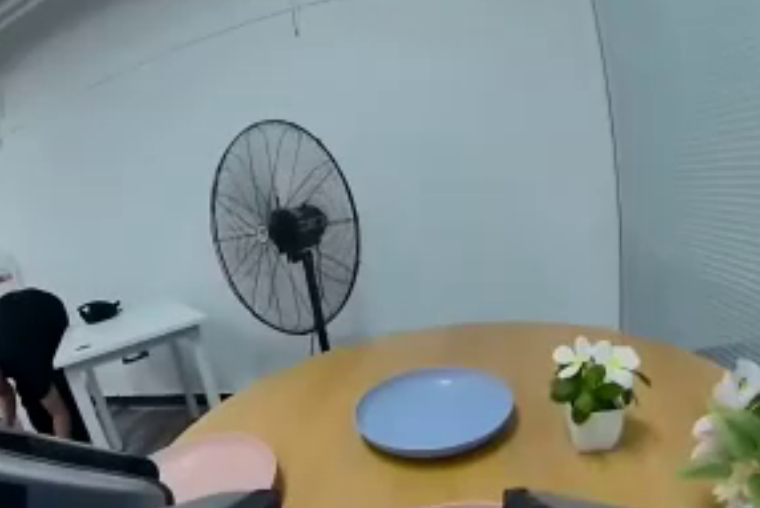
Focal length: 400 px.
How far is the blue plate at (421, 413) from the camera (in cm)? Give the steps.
Real span ≈ 24.4 cm
Opposite edges: (357, 412), (511, 412)
Span in the image = 511 - 357 = 154 px
Depth = focal length * real span / span in the image = 400 * 24.4 / 154 = 63.4 cm
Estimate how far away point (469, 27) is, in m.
1.597
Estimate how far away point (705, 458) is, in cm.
29.4
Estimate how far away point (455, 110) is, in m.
1.704
